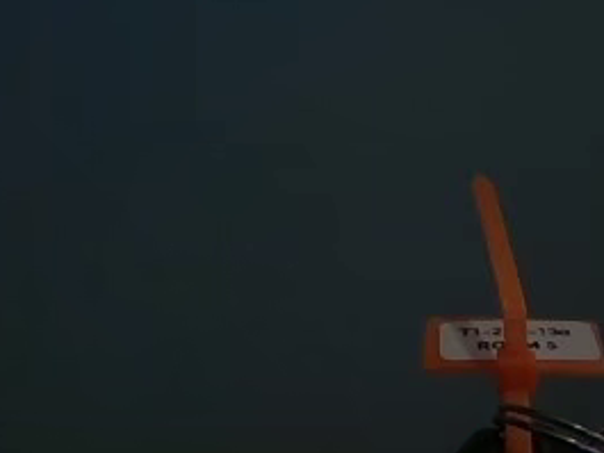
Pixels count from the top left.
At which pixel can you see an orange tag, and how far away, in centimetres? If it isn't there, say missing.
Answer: [504, 333], 11.9 cm
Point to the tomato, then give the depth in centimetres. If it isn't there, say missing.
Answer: missing
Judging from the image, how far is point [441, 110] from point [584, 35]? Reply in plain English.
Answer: The distance is about 9.3 cm.
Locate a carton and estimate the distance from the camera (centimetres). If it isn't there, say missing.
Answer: missing
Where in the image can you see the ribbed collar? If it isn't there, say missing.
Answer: missing
